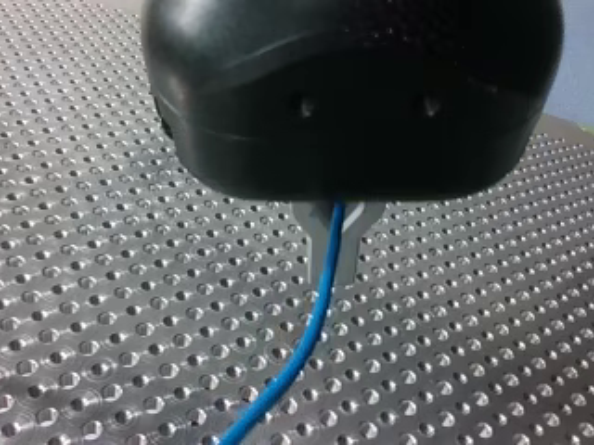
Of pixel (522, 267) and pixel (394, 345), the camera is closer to pixel (394, 345).
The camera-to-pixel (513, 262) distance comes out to 16.5 inches.
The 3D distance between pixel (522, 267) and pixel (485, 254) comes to 1.1 inches.
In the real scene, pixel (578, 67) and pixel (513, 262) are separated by 25.4 inches, point to point.
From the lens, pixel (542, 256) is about 17.1 inches away.
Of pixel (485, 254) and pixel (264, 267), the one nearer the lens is pixel (264, 267).
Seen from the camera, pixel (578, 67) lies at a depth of 36.3 inches.
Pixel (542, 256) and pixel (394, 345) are 7.0 inches apart.
